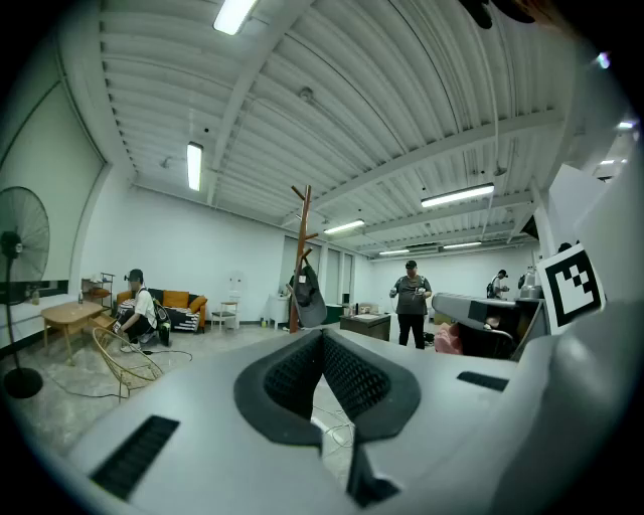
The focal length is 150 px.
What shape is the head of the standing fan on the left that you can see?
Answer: The fan's head is round.
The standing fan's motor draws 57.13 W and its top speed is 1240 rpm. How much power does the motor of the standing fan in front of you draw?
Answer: 57.13 W
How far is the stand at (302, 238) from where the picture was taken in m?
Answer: 0.94 m
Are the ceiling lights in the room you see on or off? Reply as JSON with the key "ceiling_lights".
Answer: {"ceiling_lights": "on"}
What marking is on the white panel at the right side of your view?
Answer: It has a black and white pattern of square blocks, like a fiducial marker.
